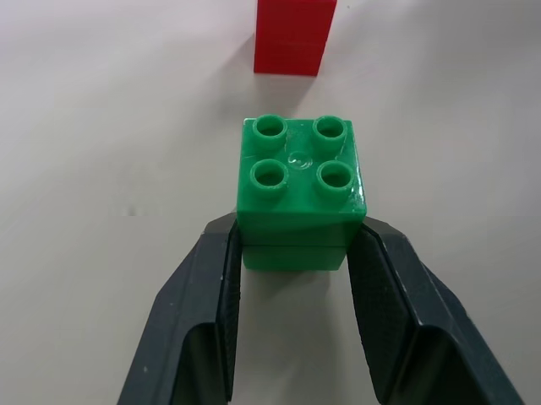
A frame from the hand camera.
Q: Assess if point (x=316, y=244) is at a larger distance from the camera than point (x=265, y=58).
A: no
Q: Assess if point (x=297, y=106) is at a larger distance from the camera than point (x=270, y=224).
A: yes
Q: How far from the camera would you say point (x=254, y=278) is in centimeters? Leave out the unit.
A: 10.7
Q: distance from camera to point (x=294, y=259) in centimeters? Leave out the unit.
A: 10.6
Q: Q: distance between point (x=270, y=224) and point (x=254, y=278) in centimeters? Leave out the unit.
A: 2.9
